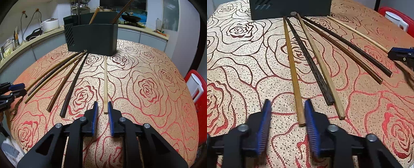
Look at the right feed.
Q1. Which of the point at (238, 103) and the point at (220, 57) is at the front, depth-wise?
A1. the point at (238, 103)

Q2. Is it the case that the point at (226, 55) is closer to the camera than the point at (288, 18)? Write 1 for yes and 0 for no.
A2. 1

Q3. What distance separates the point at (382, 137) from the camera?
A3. 12.1cm

